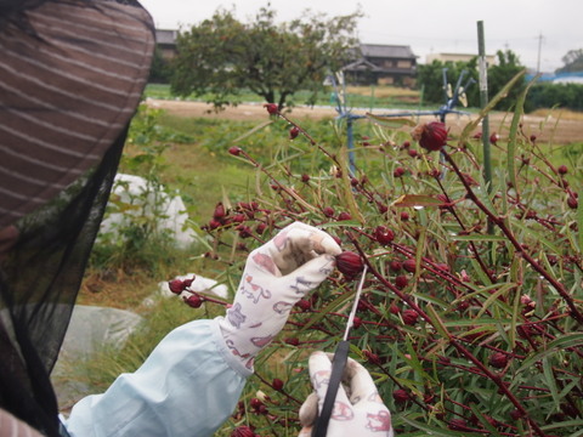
- For a 1cm opening, is the red seed pod @ x=431, y=136 narrow enough? Reply YES or NO.
= NO
- How far from the camera would you say the red seed pod @ x=431, y=136 is in cm? Digits only.
= 107.7
- Please give distance of the green leaf @ x=515, y=134 from the red seed pod @ x=431, y=136. Give it in cm. Digits only.
= 9.5
